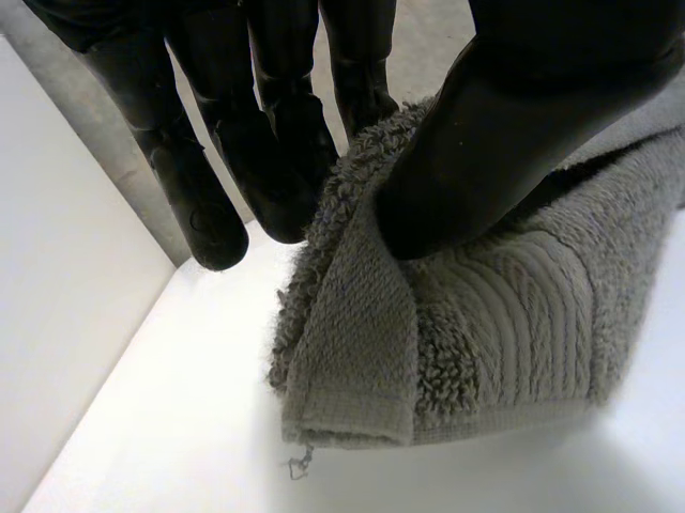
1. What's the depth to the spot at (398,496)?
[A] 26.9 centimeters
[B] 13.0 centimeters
B
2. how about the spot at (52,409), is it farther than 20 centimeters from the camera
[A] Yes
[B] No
A
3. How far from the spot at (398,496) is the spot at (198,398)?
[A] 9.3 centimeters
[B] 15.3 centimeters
B
